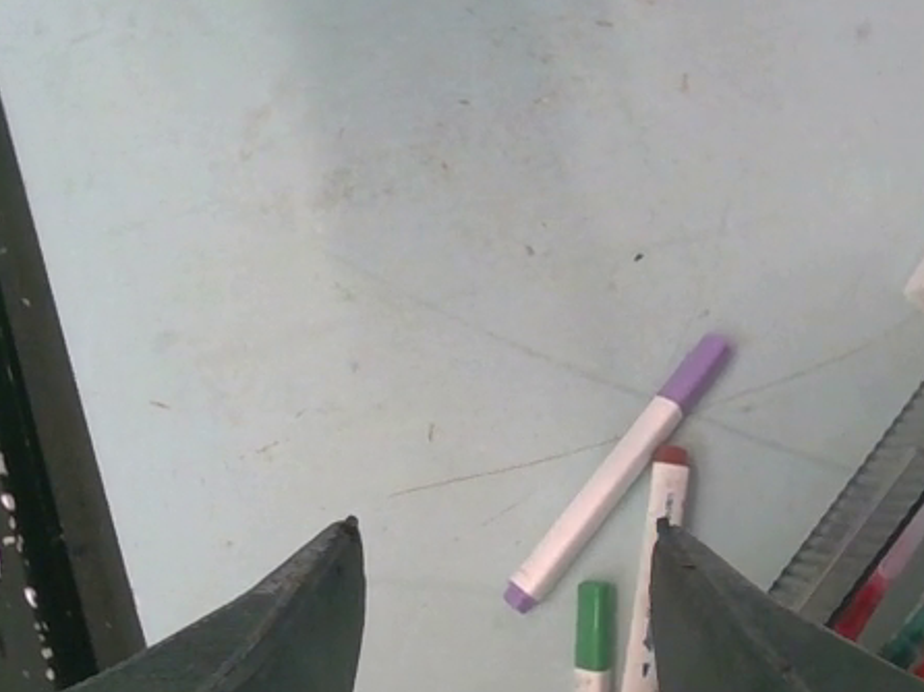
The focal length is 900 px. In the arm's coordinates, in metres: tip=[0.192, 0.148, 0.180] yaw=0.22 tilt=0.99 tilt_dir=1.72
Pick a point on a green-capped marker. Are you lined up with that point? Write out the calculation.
Green-capped marker: pixel (593, 668)
Where the gripper would land if lowered vertically: (451, 532)
Error right in the image ≈ 0.049 m
Error up in the image ≈ -0.047 m
Image right, in the arm's axes = (cos(yaw), sin(yaw)) = (cos(0.22), sin(0.22)) = (0.976, 0.218)
Image up, in the arm's axes = (-sin(yaw), cos(yaw)) = (-0.218, 0.976)
Move = error right × image right + error up × image up = 0.049 × (0.976, 0.218) + (-0.047) × (-0.218, 0.976) = (0.058, -0.035) m
Goal = tip + move = (0.192, 0.148) + (0.058, -0.035) = (0.250, 0.113) m
Length of the move = √(0.058² + (-0.035)²) = 0.068 m
Lined up (within 0.02 m)? 0.068 ≥ 0.02, so no
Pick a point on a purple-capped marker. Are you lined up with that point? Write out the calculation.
Purple-capped marker: pixel (618, 473)
Where the gripper would land if lowered vertically: (451, 532)
Error right in the image ≈ 0.059 m
Error up in the image ≈ 0.022 m
Image right, in the arm's axes = (cos(yaw), sin(yaw)) = (cos(0.22), sin(0.22)) = (0.976, 0.218)
Image up, in the arm's axes = (-sin(yaw), cos(yaw)) = (-0.218, 0.976)
Move = error right × image right + error up × image up = 0.059 × (0.976, 0.218) + 0.022 × (-0.218, 0.976) = (0.053, 0.034) m
Goal = tip + move = (0.192, 0.148) + (0.053, 0.034) = (0.245, 0.182) m
Length of the move = √(0.053² + 0.034²) = 0.063 m
Lined up (within 0.02 m)? 0.063 ≥ 0.02, so no
